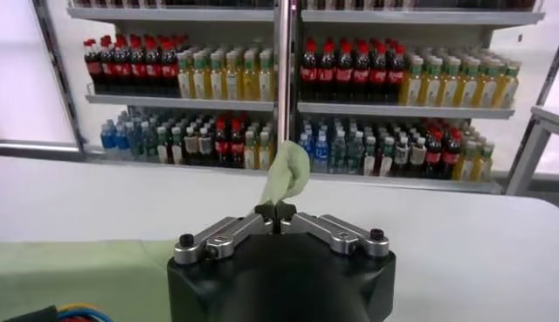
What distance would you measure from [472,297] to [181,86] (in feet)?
4.201

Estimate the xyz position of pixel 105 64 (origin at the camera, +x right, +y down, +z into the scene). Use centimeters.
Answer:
(-79.3, -44.7, 128.3)

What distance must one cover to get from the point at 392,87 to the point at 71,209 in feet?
3.836

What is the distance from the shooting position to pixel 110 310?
27.0 centimetres

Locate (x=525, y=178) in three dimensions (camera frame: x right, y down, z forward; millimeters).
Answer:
(913, 54, 1079)

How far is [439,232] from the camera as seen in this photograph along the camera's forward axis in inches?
15.08

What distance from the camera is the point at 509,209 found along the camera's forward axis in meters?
0.434

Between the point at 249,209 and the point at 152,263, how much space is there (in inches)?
5.89

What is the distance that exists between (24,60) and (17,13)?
0.287 m

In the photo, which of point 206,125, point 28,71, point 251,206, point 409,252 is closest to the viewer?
point 409,252

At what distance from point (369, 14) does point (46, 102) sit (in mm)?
2251

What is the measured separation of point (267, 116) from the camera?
1484mm

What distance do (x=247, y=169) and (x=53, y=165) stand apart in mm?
909

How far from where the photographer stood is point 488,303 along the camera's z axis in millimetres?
288

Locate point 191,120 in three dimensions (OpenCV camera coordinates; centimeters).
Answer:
(-47.7, -23.1, 151.4)

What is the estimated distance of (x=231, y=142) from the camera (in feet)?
4.493

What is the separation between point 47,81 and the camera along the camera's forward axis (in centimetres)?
200.3

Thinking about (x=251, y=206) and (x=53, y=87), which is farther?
(x=53, y=87)

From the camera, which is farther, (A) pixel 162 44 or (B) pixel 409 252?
(A) pixel 162 44

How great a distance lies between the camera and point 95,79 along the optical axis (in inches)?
52.41

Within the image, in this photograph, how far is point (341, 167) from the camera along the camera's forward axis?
134.1 cm

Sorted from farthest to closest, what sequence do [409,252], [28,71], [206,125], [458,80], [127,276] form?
[28,71]
[206,125]
[458,80]
[409,252]
[127,276]

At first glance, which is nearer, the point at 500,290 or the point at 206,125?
the point at 500,290
